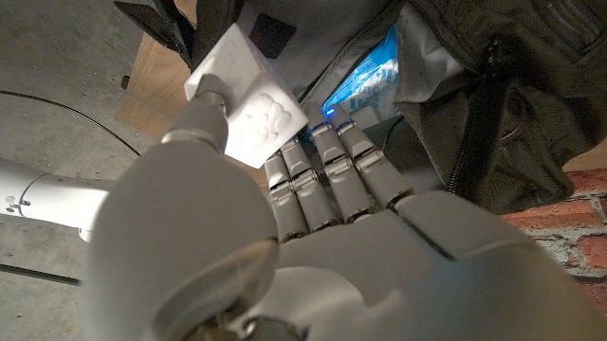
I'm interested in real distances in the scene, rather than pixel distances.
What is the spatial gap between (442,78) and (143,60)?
50.9 cm

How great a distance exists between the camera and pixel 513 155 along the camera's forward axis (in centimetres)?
22.0

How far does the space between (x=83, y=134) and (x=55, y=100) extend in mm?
105

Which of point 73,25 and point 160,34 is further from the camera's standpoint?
point 73,25

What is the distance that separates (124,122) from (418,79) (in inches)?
32.96

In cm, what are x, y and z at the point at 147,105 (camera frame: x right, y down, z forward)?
(-40.2, -17.2, 56.0)

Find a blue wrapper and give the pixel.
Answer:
[368,78]

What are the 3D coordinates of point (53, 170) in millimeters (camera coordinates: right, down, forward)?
(-681, -13, 586)

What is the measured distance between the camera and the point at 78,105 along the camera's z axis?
0.636m

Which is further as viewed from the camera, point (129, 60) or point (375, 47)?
point (129, 60)

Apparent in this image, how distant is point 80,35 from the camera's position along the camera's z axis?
2.133 ft

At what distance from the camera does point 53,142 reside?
0.593m

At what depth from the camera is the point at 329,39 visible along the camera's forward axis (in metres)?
0.244

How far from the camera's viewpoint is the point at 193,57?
26.0 centimetres

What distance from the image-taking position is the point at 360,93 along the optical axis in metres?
0.276

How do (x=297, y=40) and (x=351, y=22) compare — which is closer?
(x=351, y=22)

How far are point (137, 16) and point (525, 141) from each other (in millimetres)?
472

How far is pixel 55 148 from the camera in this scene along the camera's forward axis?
595mm
